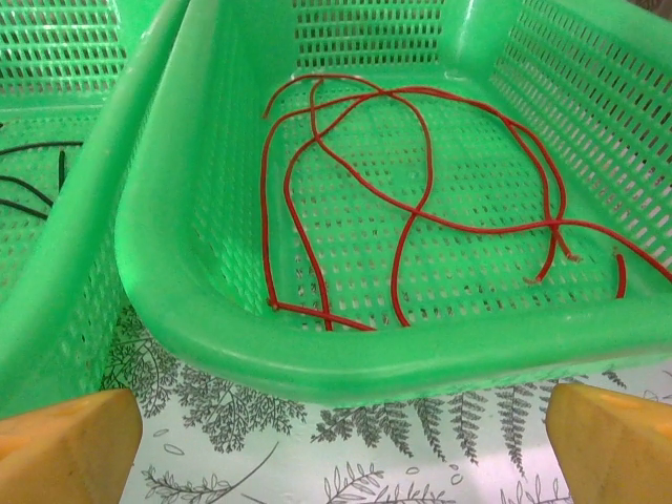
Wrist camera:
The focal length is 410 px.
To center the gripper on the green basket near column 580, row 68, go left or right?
right

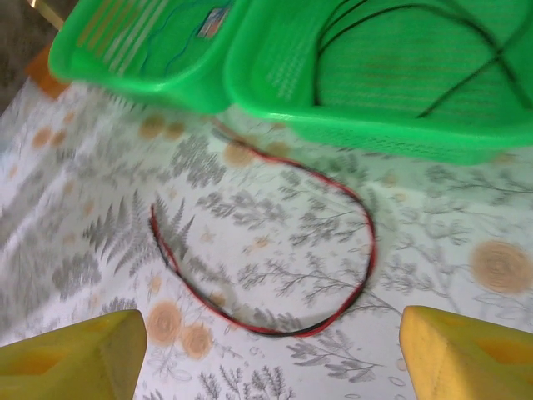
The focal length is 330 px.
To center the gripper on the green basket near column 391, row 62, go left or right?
right

